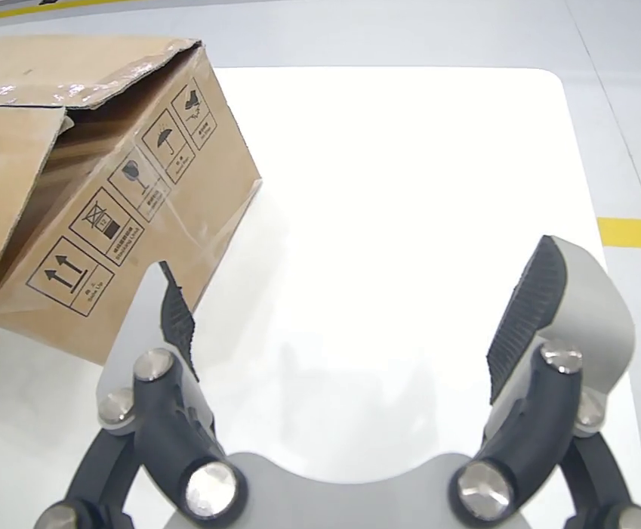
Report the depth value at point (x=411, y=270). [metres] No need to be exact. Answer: 0.34 metres
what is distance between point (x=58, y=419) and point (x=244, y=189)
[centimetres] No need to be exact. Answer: 25 centimetres
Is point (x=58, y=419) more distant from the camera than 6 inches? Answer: yes
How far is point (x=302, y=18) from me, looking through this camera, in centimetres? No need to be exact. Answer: 169 centimetres
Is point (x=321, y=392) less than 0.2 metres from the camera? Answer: no
